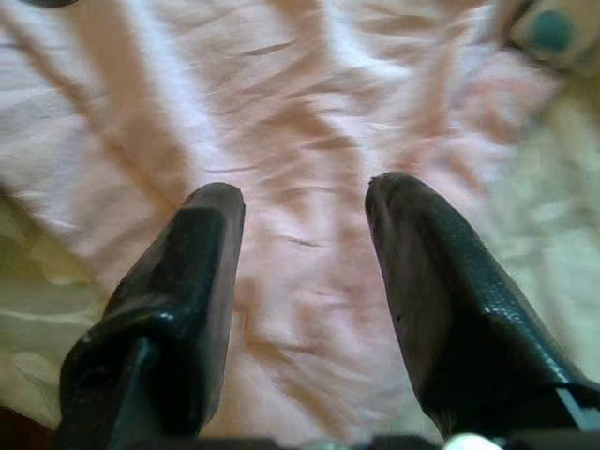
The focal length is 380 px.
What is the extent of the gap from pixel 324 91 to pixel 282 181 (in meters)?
0.05

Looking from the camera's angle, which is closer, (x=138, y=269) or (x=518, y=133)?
(x=138, y=269)

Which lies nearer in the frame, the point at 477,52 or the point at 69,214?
the point at 69,214

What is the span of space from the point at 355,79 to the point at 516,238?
0.400 feet

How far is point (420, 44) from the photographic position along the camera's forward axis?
206mm

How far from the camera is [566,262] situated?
0.651ft

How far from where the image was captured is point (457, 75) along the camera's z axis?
0.675 feet

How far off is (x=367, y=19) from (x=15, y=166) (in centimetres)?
18.9

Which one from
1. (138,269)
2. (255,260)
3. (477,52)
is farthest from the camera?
(477,52)

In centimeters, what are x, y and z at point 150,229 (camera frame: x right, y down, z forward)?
(-6.9, 0.4, 17.6)

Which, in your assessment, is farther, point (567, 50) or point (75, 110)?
point (567, 50)

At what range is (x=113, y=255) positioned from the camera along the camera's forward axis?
17.7 centimetres

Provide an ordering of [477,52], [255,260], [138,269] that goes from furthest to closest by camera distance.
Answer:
[477,52] > [255,260] > [138,269]

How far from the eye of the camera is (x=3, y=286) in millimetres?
192

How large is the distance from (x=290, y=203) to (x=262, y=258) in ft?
0.10

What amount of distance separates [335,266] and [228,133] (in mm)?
83

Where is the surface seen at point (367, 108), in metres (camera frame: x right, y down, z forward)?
(0.036, -0.059, 0.194)

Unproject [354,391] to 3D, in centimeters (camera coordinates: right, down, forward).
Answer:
(2.4, 7.2, 15.7)

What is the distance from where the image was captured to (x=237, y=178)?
181mm

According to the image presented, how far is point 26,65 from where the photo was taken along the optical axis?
0.17 metres

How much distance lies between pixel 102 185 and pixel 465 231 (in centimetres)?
16.6

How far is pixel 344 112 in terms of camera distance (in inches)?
7.54

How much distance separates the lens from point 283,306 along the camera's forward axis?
6.54 inches
